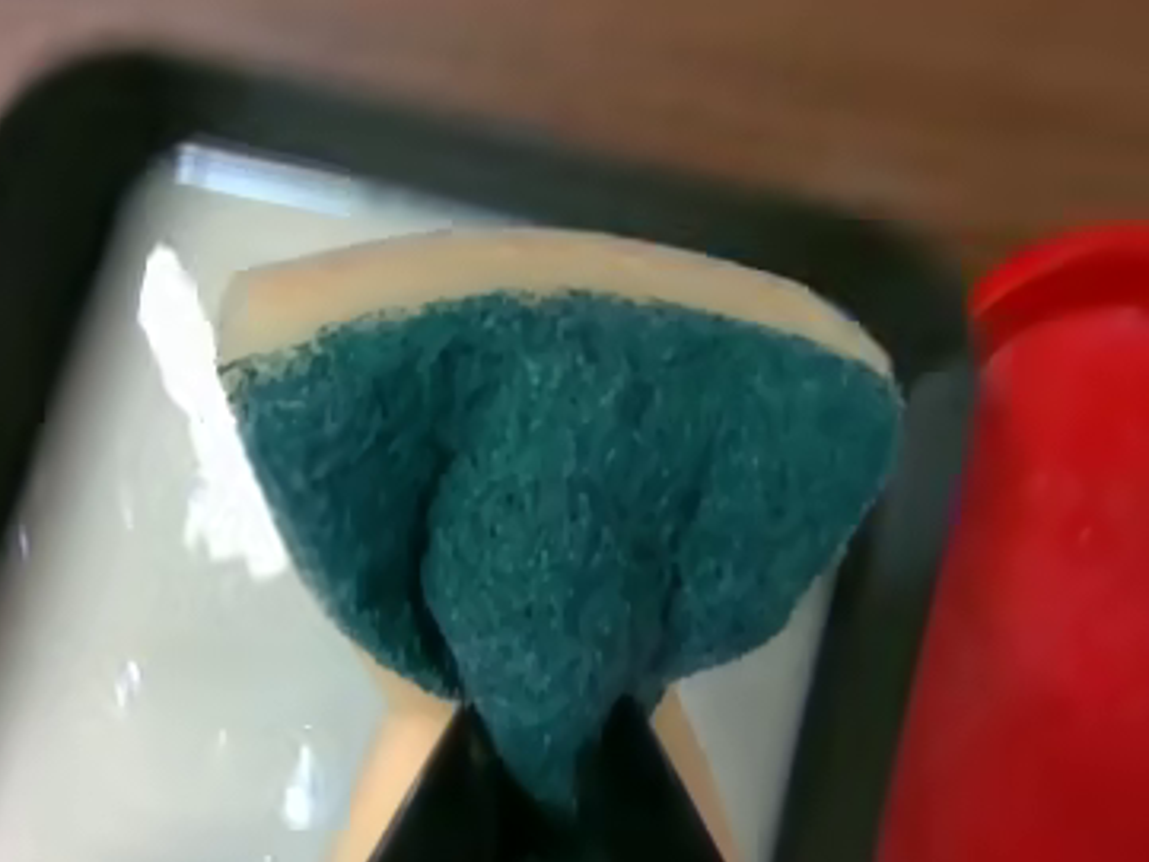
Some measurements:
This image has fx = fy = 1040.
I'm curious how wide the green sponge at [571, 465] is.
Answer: approx. 3.9 cm
